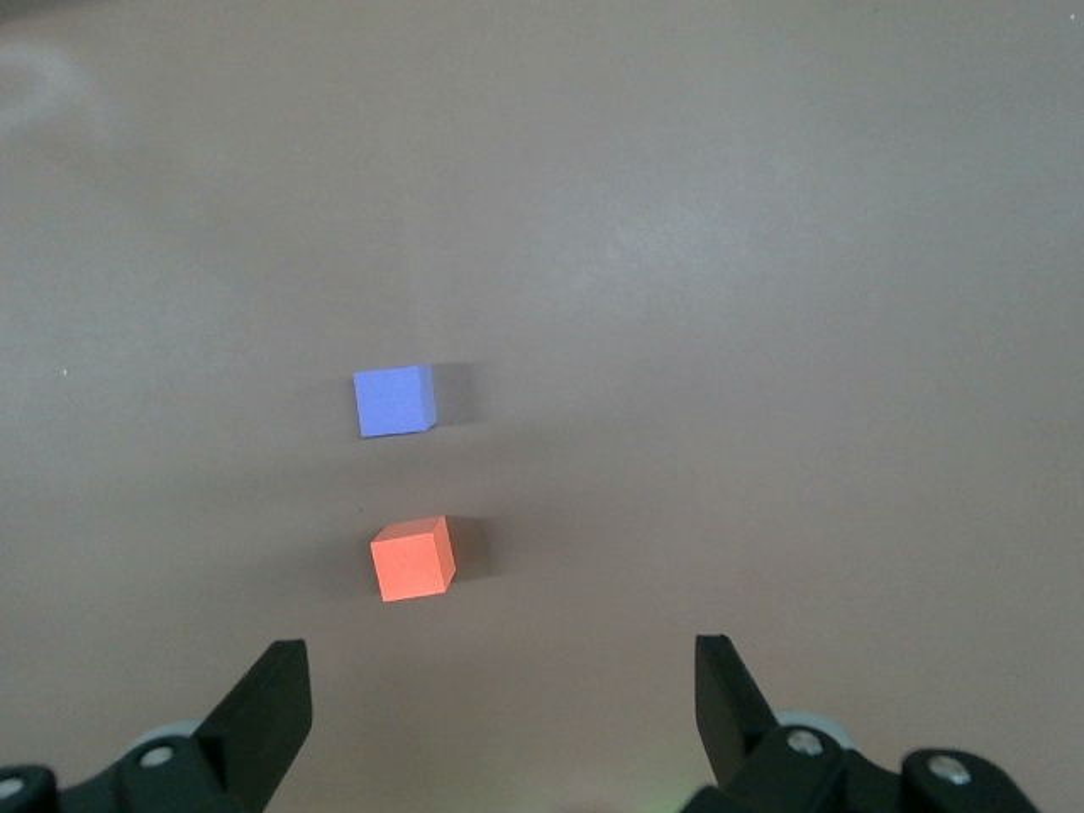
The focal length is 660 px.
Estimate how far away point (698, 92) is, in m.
0.617
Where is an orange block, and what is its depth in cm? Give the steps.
Position in the image: (412, 551)
Edges: (374, 566), (451, 552)
Apparent span = √((451 - 374)² + (566 - 552)²) = 78 px
True span ≈ 7.4 cm
Depth = focal length × true span / apparent span = 660 × 7.4 / 78 = 62.6 cm
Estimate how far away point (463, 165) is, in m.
0.635
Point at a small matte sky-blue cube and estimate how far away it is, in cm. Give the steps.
Position in the image: (397, 405)
Edges: (358, 405), (434, 397)
Apparent span = √((434 - 358)² + (405 - 397)²) = 76 px
True span ≈ 7.0 cm
Depth = focal length × true span / apparent span = 660 × 7.0 / 76 = 60.8 cm
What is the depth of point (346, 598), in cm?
69.9
